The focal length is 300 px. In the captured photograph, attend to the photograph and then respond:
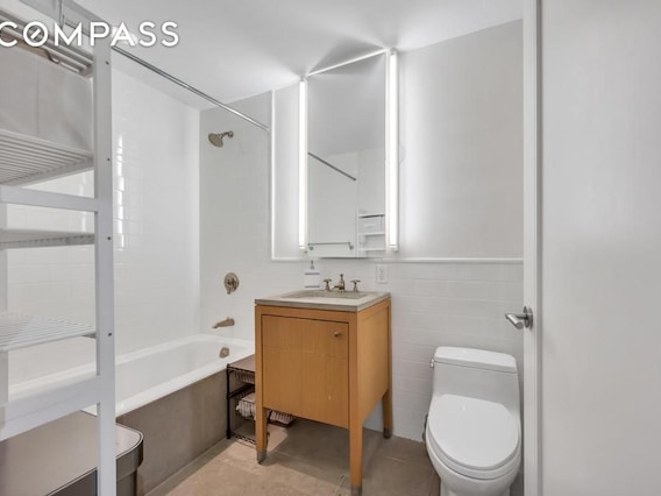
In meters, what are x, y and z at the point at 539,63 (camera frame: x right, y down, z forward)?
(0.57, -0.50, 0.78)

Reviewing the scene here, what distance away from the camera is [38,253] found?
1.89 metres

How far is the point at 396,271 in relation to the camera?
75.2 inches

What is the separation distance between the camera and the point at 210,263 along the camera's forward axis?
2.74 meters

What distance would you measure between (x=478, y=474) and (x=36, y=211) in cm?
262

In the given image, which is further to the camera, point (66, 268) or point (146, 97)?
point (146, 97)

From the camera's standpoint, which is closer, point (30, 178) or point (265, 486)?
point (30, 178)

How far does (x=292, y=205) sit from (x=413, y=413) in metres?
1.66

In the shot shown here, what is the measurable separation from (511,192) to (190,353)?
2.69 meters

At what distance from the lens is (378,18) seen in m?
1.65

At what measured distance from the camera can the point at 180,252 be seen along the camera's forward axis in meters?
2.70

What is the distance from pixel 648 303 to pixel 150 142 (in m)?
2.96

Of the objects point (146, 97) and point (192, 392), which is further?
point (146, 97)

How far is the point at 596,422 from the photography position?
492 mm

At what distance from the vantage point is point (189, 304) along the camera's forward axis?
2755 millimetres

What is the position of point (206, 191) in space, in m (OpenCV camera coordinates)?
(-1.11, -0.51, 2.77)

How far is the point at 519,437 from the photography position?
1176 mm

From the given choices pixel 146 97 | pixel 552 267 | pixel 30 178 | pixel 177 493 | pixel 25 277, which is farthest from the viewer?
pixel 146 97

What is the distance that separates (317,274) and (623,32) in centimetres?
183

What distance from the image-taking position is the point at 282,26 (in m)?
1.75

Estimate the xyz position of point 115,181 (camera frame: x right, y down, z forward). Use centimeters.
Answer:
(-156, -49, 228)

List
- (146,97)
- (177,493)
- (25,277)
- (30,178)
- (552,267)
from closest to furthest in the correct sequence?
1. (552,267)
2. (30,178)
3. (177,493)
4. (25,277)
5. (146,97)

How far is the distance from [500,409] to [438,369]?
323 mm
